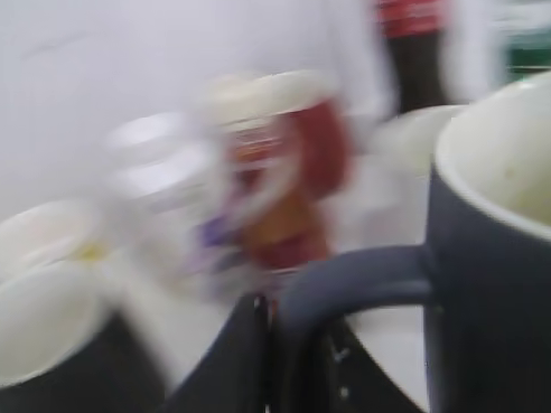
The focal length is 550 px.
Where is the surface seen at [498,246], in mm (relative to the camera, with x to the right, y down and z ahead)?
(30, 5, 74)

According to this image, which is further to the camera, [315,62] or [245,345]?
[315,62]

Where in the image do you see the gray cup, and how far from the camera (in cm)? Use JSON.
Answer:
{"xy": [524, 309], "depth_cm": 7.3}

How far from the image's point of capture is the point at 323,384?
0.278 ft

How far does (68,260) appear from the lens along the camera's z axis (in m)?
0.311

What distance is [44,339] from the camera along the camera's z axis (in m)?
0.304

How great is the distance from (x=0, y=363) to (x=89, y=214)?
0.323 ft

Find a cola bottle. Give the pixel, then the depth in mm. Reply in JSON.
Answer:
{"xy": [412, 29], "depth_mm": 396}

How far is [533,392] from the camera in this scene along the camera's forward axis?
0.079 meters

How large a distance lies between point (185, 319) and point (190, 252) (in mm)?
47

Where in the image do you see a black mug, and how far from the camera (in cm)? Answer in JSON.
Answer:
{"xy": [38, 368], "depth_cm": 24.0}

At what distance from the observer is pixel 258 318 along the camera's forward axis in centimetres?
10.4

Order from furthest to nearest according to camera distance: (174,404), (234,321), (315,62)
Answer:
(315,62)
(234,321)
(174,404)

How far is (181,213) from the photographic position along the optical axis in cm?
34.1

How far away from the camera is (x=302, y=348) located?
0.092 meters

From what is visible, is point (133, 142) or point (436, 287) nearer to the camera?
point (436, 287)

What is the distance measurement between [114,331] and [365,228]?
20.5 cm

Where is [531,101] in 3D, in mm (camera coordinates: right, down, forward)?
(51, -21, 110)

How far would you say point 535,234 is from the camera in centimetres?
6.9

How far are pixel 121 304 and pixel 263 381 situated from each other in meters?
0.202
